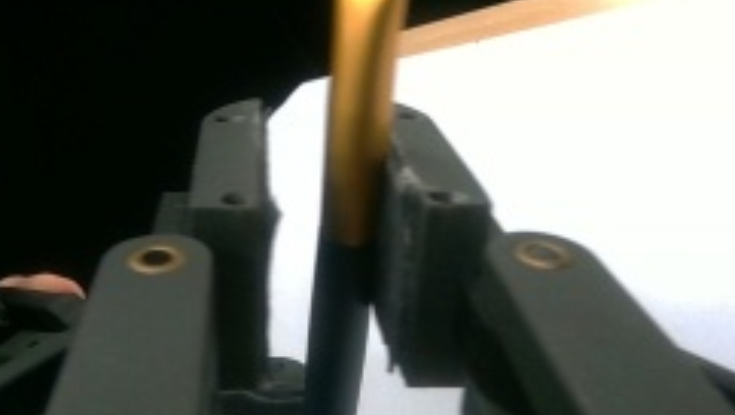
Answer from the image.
1. What depth does the camera see the point at (215, 233) at? Measure in inches. Return JSON.
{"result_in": 3.1}
2. How far are the point at (309, 53) and the point at (321, 19) from each other? Measure in inches. Return JSON.
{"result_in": 3.2}
3. When you look at this picture and think about how far things are from the camera, which would you say is nearer, the point at (169, 102) or the point at (321, 19)? Return JSON.
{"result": "point at (169, 102)"}
4. Determine the distance from the point at (529, 132) to the point at (123, 93). Measure in inches. Return JSON.
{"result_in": 38.4}
5. Give the depth of the point at (529, 132) relative to the camera. Measure in inches. Return JSON.
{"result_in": 15.0}
